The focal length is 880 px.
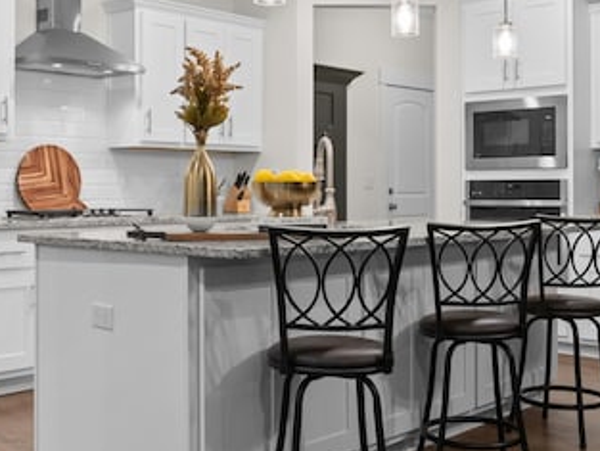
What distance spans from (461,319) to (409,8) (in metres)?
1.42

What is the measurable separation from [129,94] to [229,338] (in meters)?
3.29

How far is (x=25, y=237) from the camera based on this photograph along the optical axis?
3286mm

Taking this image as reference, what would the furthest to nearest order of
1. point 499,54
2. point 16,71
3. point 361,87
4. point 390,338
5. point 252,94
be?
point 361,87 → point 252,94 → point 16,71 → point 499,54 → point 390,338

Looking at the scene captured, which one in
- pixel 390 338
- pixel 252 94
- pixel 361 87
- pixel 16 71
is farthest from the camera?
pixel 361 87

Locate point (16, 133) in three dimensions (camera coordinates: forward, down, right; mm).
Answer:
(5404, -569, -1753)

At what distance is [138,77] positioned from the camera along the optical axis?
5736 mm

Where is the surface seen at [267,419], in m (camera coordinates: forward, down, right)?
(2.99, 0.65, -0.11)

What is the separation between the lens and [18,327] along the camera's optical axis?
15.6 ft

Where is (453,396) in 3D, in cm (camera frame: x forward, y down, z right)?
(394, 75, 67)

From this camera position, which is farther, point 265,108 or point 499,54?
point 265,108

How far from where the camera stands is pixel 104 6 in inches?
232

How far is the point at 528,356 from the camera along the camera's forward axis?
4509mm

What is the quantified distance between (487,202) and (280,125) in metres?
1.61

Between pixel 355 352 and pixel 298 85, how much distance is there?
401 cm

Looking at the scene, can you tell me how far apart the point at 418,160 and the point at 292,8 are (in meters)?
2.47

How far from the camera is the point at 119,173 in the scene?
6.03 m

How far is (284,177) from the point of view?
3358 mm

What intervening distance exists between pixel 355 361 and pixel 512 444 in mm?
1046

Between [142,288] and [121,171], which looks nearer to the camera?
[142,288]

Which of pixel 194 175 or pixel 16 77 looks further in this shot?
pixel 16 77

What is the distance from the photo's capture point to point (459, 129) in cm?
651

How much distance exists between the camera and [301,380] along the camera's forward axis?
9.30 feet
